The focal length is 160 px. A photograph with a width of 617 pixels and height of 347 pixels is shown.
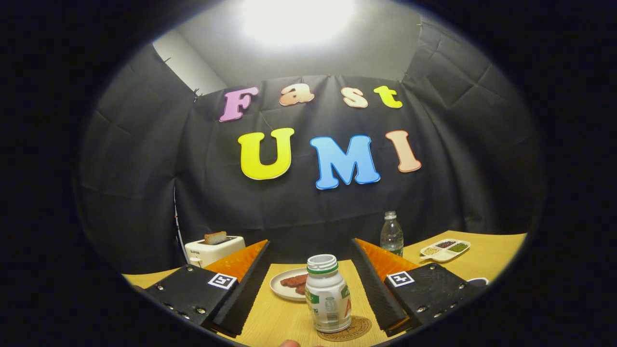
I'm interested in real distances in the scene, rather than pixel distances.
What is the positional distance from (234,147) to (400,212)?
95.0 cm

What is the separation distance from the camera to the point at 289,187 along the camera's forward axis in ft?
2.357

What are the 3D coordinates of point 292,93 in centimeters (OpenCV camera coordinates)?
(-13.7, -65.3, 89.7)

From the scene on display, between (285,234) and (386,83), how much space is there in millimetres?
1442

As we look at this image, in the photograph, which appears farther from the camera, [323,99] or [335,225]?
[323,99]

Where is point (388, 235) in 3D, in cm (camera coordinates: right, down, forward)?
(17.8, 15.2, 32.2)

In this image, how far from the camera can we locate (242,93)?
86.3 cm

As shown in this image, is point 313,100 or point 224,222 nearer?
point 224,222

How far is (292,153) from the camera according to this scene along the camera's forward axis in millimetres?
768

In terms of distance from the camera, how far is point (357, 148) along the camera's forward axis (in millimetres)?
807

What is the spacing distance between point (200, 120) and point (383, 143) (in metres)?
1.131

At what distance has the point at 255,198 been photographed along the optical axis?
685mm

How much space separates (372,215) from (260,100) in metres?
1.018

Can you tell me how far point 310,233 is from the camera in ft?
2.206

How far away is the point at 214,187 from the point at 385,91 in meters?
1.355

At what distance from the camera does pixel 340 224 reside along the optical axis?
0.693 m

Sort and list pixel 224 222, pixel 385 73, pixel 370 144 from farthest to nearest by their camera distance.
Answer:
pixel 385 73, pixel 370 144, pixel 224 222

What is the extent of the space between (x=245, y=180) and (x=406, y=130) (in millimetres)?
1011

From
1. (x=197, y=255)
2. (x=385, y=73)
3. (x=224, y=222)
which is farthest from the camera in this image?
(x=385, y=73)

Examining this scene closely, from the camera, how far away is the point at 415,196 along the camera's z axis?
73.7cm

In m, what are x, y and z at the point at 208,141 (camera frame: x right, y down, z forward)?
(-0.596, -0.247, 0.732)

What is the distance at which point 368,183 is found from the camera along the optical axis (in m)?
0.756

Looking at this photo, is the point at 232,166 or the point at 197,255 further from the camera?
the point at 232,166
